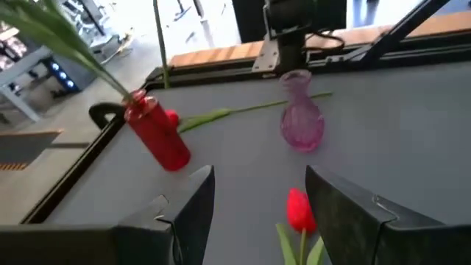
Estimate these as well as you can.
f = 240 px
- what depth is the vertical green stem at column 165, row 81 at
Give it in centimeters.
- 58.4 centimeters
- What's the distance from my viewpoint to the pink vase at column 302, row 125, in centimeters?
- 30.6 centimeters
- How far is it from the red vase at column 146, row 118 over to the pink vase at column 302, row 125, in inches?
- 8.1 inches
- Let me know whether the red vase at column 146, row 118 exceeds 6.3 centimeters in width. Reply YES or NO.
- NO
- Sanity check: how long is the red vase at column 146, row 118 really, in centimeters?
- 12.5 centimeters
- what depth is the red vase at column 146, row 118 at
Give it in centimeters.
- 31.9 centimeters
